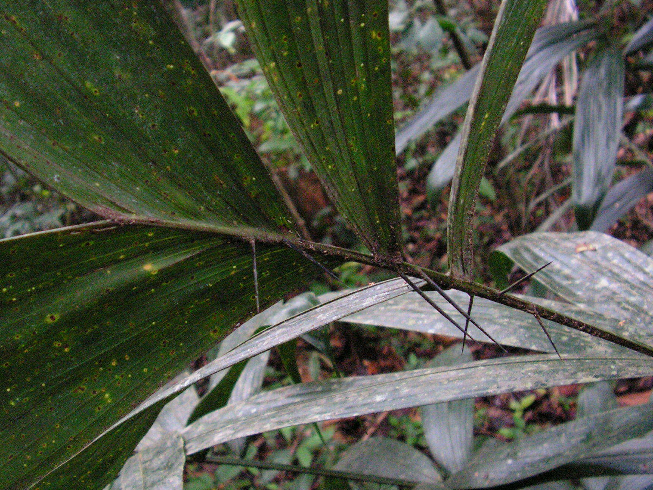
From the camera's viewpoint, the farther of the green leaflet at column 525, row 84 and pixel column 81, row 359 is the green leaflet at column 525, row 84.
Along the camera's viewing axis, pixel column 81, row 141 is 26.4 cm out.
The distance from the camera to pixel column 70, row 425 is 27.9 cm.
The depth of pixel column 307, row 75 is 27.0 cm.
